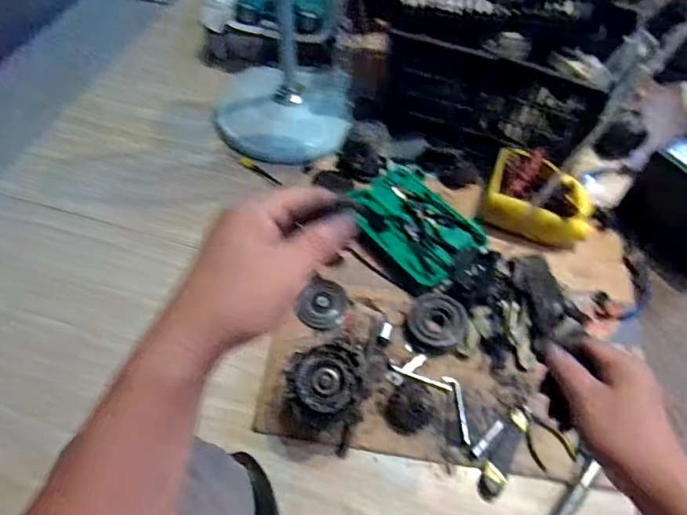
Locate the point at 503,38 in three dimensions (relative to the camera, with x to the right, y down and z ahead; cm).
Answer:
(35.7, -48.7, 108.0)

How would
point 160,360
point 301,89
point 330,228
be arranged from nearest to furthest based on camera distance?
point 160,360 < point 330,228 < point 301,89

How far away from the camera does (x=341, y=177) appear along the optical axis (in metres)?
1.18

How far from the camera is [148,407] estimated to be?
257 mm

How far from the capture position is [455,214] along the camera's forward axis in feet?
3.59

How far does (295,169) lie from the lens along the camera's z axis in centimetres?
122.6

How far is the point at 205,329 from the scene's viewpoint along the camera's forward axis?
26.0cm

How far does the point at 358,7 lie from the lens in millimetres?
1476

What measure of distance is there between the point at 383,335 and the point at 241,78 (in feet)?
3.10

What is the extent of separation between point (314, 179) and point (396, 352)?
48.3 centimetres

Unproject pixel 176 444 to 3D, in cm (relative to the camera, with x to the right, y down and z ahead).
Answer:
(-9.6, 10.7, 27.7)

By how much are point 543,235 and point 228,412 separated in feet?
2.36

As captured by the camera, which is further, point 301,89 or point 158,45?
point 158,45

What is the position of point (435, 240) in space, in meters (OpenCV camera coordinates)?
(0.198, -0.036, 1.043)

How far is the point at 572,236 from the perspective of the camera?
39.52 inches

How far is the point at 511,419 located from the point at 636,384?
525mm

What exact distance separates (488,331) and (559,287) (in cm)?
19.6

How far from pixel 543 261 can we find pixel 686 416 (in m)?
0.37

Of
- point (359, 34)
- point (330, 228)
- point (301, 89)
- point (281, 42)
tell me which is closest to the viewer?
point (330, 228)

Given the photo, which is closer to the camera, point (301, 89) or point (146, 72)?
point (301, 89)

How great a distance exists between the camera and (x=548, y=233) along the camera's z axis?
100.5 cm

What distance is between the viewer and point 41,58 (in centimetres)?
175.2

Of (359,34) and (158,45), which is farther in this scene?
(158,45)
